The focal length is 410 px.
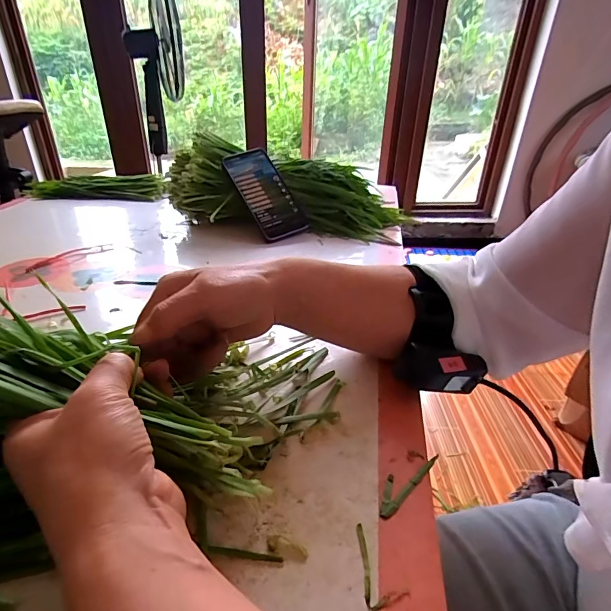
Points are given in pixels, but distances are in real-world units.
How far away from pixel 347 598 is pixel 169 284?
21.1 cm

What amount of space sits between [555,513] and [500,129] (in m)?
2.230

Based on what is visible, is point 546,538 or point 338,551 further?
point 546,538

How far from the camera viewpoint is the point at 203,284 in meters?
0.255

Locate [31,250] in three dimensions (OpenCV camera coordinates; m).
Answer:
(-0.507, -0.100, 0.723)

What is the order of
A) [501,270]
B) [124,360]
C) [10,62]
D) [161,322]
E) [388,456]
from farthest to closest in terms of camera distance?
[10,62]
[501,270]
[388,456]
[161,322]
[124,360]

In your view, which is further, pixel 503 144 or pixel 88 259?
pixel 503 144

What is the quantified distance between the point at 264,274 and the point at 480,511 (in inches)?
11.36

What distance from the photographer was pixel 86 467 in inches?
5.88

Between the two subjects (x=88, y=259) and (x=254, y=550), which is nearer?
(x=254, y=550)

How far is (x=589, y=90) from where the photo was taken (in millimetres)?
2100

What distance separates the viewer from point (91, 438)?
0.515 feet

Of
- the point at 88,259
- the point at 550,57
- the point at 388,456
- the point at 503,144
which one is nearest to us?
the point at 388,456

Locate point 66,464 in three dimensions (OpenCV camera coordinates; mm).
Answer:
(-95, 63, 151)

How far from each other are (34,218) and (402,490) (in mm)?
789

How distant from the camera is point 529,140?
7.205 ft

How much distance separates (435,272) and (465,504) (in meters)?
0.924

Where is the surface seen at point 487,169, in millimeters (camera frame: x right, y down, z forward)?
(922, -690, 2284)

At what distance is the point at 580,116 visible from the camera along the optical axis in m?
2.142

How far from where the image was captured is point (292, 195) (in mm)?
658

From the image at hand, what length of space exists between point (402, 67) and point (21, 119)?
1.720 m

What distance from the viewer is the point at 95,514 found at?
0.461ft

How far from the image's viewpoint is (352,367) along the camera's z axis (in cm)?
36.6
